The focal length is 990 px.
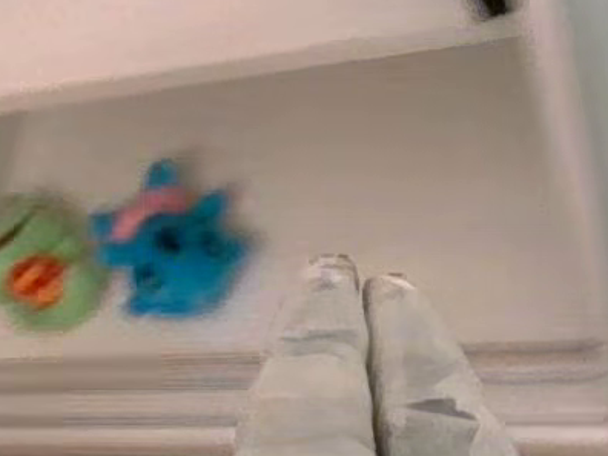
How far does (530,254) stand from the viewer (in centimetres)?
99.1

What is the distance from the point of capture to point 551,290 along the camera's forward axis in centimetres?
96.4

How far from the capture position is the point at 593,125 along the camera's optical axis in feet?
1.584

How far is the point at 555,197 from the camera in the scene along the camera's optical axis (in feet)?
3.307

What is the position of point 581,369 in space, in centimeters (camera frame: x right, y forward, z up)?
(25.8, 92.2, -13.3)

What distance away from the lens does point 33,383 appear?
1117 millimetres

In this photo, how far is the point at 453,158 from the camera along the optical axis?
3.507ft

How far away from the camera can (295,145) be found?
1.142 metres

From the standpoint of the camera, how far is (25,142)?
50.47 inches

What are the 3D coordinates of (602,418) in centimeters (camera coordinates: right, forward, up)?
(27.2, 89.7, -17.4)

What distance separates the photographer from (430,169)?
1.072 m

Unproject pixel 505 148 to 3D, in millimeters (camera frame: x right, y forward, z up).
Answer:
(209, 1056, 80)

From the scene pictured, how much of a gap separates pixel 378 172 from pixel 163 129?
28.6cm

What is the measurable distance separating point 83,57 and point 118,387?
0.522 metres
